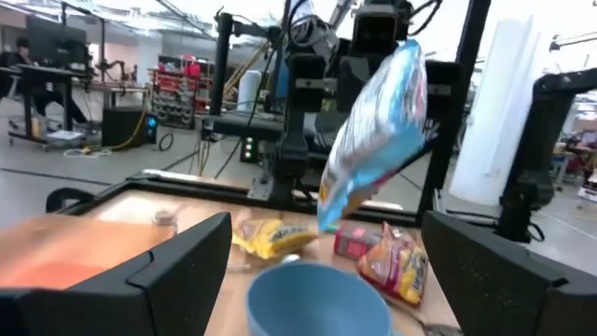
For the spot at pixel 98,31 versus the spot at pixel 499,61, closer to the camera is the spot at pixel 499,61.
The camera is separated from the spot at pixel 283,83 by 125cm.
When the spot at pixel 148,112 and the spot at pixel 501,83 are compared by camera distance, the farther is the spot at pixel 148,112.
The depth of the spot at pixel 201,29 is 473cm.
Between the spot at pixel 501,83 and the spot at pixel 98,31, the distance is 582cm.
